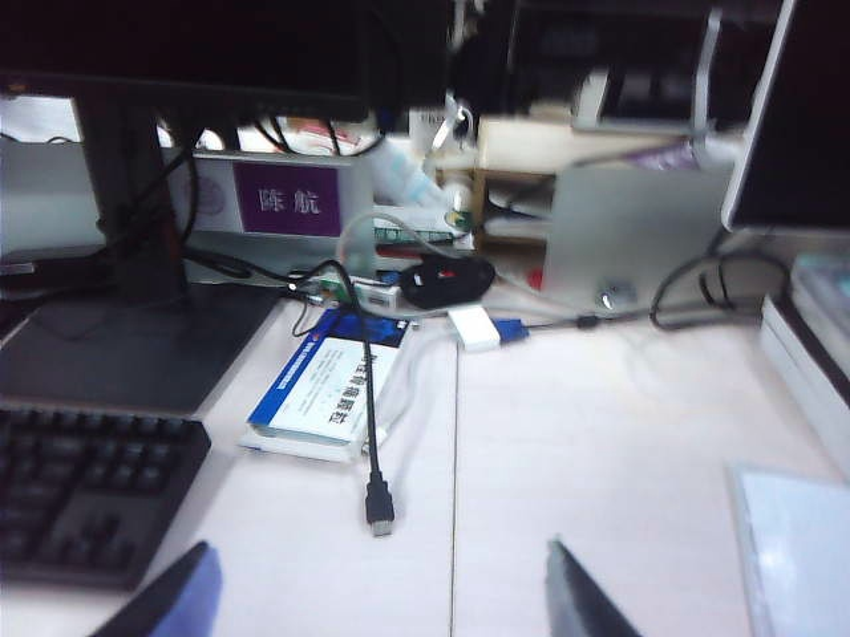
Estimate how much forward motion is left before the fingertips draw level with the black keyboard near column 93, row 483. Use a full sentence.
Measured along the approach axis, the fingertips are short of the black keyboard by 24.0 cm.

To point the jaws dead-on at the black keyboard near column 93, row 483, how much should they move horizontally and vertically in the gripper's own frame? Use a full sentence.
The alignment correction needed for the black keyboard near column 93, row 483 in the end effector's frame is 22.6 cm left and 21.8 cm down.

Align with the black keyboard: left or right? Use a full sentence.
With the gripper as reference, the black keyboard sits to the left.

